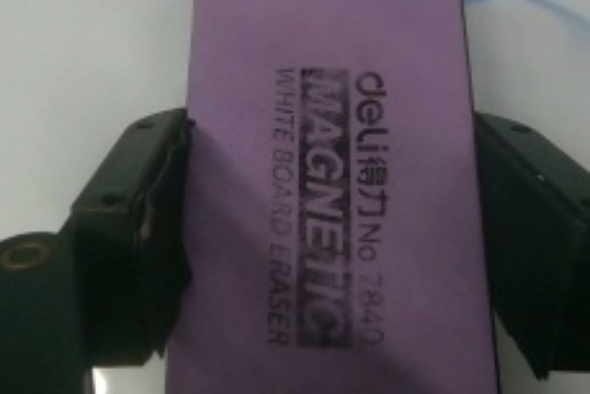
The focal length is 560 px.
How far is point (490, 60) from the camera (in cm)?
12.9
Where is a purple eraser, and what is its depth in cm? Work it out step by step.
Location: (333, 341)
Opposite edges: (189, 176), (475, 176)
Size in pixels = 475 − 189 = 286 px
Real size ≈ 4.3 cm
Depth = focal length × real size / size in pixels = 560 × 4.3 / 286 = 8.4 cm
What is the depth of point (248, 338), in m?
0.079
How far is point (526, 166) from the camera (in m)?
0.076
